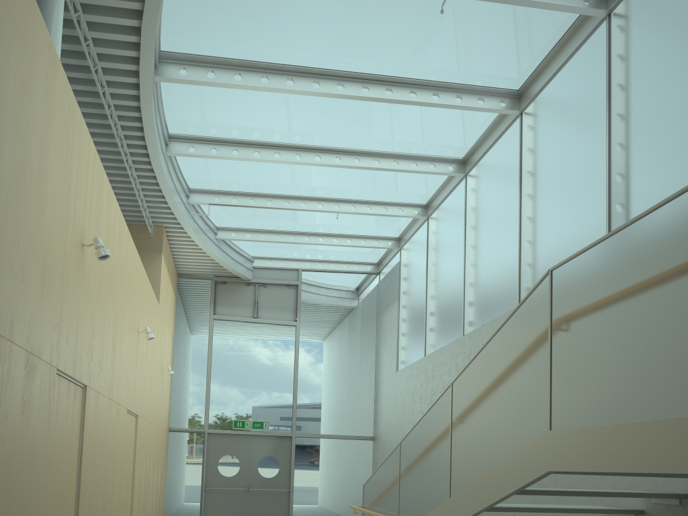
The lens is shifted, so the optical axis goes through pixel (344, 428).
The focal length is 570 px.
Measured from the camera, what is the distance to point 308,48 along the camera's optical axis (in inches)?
247

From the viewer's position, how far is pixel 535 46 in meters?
6.38

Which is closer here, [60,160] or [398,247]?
[60,160]

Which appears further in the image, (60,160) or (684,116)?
(684,116)

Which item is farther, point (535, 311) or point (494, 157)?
point (494, 157)

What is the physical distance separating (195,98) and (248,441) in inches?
293

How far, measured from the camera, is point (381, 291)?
44.4 ft

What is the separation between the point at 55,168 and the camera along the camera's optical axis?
3.92 metres

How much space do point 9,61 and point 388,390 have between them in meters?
9.97

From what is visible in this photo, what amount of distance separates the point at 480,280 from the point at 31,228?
6.20 m

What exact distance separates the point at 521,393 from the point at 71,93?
3922 mm

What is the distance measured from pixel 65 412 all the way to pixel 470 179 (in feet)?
22.9

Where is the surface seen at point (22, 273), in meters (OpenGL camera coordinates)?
(-1.92, 0.93, -3.40)

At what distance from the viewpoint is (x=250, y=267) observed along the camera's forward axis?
43.4ft

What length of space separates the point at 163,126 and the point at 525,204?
190 inches

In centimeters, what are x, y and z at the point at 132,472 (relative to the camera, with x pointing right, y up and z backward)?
(-298, -62, -806)

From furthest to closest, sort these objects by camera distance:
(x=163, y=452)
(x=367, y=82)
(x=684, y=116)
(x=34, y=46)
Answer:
(x=163, y=452) → (x=367, y=82) → (x=684, y=116) → (x=34, y=46)

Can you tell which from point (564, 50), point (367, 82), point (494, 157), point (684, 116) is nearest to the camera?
point (684, 116)

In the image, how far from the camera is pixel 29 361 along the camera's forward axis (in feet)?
11.8

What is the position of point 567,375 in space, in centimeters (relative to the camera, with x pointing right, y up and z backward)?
(130, 31, -332)

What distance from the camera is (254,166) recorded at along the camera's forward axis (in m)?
8.94

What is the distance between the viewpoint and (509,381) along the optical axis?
399cm

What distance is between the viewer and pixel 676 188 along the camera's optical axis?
15.3 feet
